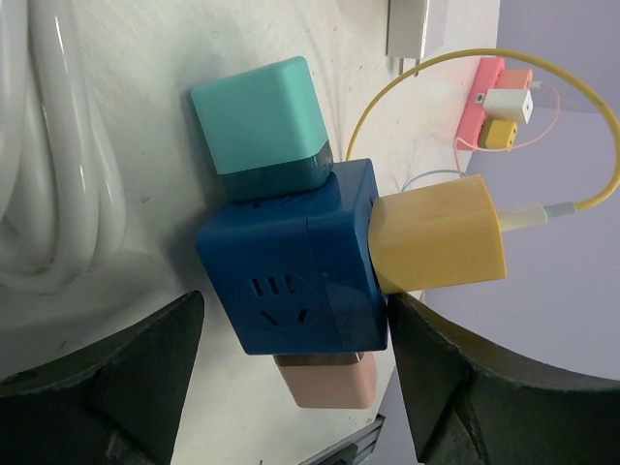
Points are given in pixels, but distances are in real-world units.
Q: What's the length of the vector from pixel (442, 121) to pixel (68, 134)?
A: 47.9 cm
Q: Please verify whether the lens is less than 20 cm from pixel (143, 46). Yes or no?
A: Yes
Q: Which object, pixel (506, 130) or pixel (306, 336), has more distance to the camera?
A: Pixel (506, 130)
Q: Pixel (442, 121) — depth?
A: 48.3 cm
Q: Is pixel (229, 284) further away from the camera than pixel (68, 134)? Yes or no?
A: Yes
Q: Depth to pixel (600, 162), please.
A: 74.6 cm
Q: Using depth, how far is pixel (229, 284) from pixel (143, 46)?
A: 8.3 cm
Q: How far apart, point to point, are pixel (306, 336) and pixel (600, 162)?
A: 85.3 cm
